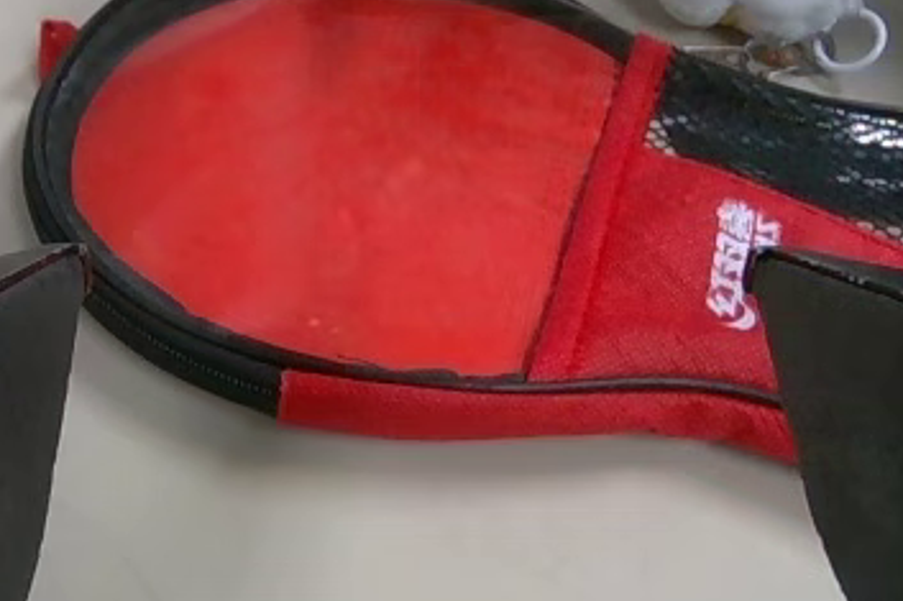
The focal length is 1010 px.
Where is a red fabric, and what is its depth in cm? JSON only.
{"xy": [341, 170], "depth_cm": 26.8}
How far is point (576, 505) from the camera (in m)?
0.217
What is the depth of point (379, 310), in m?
0.236
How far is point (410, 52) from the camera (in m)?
0.296
